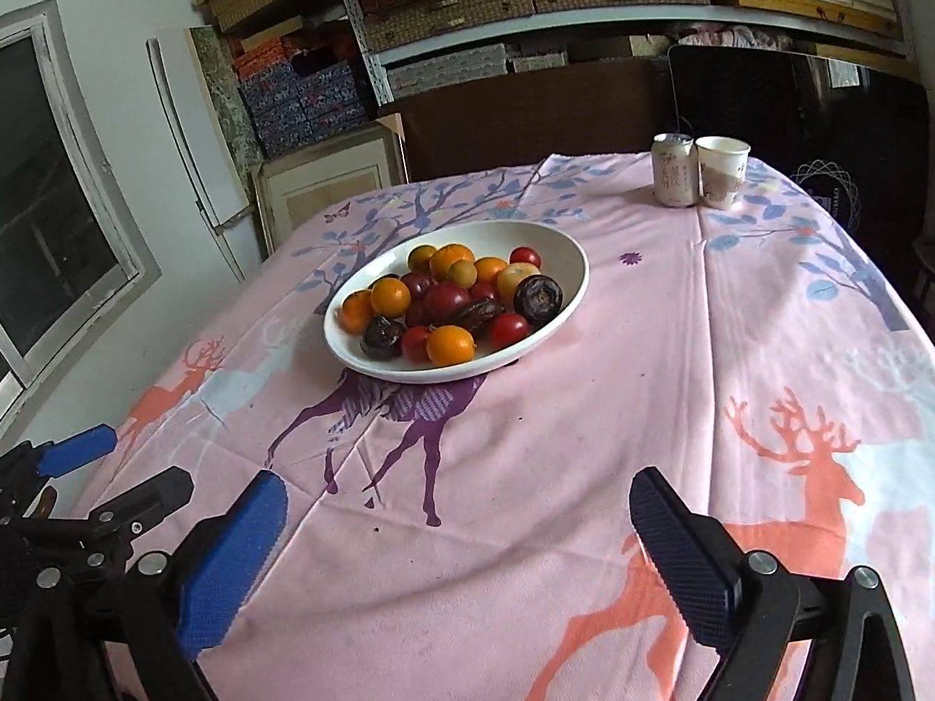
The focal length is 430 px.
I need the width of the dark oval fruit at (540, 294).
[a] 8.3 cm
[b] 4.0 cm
[b] 4.0 cm
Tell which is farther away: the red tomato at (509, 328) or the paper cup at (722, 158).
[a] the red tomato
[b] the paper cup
[b] the paper cup
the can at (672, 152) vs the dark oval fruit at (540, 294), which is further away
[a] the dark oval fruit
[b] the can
[b] the can
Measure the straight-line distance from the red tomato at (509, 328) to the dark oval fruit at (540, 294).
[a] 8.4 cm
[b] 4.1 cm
[b] 4.1 cm
